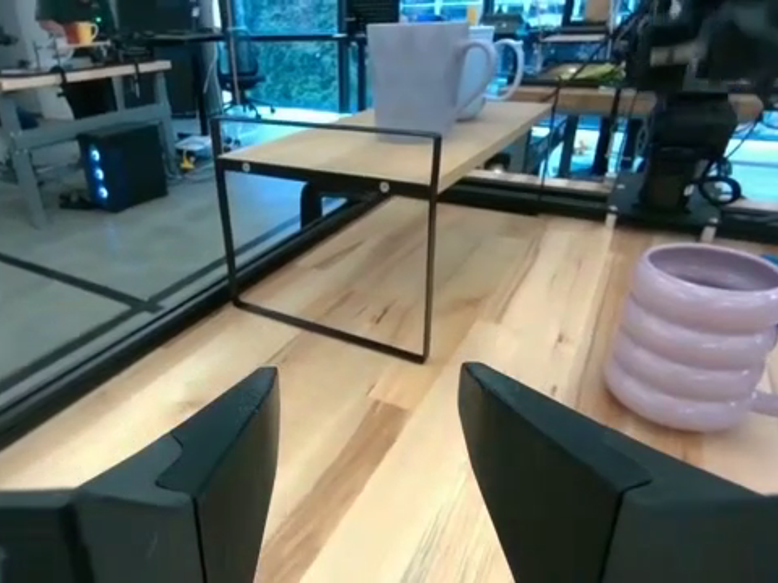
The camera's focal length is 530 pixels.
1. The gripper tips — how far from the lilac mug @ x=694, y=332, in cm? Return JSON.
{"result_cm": 29.5}
